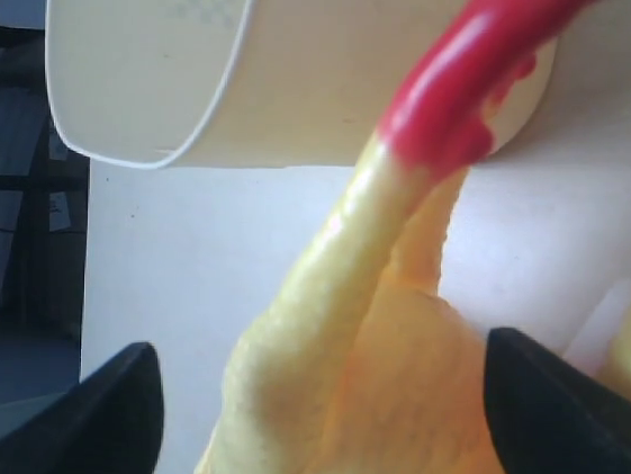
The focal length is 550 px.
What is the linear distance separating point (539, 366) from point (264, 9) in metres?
0.09

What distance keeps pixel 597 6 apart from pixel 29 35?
1414mm

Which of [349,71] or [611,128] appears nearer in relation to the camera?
[349,71]

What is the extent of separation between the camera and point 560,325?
0.21 meters

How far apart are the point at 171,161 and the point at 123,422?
77 millimetres

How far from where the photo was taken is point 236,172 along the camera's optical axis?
0.41 meters

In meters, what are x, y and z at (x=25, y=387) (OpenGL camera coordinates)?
(-0.711, -0.369, -1.382)

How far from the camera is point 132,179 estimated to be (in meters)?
0.57

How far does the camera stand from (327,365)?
0.320 ft

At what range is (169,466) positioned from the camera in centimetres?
7.3

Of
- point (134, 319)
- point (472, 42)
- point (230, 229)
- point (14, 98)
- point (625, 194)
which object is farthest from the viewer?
point (14, 98)

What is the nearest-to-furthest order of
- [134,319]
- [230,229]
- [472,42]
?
[472,42] → [230,229] → [134,319]

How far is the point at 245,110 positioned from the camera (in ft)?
0.46

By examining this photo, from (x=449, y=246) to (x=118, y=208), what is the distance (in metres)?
0.44

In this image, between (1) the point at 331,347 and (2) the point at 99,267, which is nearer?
(1) the point at 331,347

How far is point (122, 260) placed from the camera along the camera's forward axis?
59.0cm

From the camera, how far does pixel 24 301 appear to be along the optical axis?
1.66 m

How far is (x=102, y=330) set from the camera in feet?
2.09

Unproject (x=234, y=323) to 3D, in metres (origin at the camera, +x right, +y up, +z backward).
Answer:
(-0.059, -0.063, -0.406)

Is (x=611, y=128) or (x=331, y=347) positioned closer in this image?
(x=331, y=347)

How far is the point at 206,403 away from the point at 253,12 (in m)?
0.08

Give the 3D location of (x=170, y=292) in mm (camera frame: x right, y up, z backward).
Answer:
(-129, -49, -494)
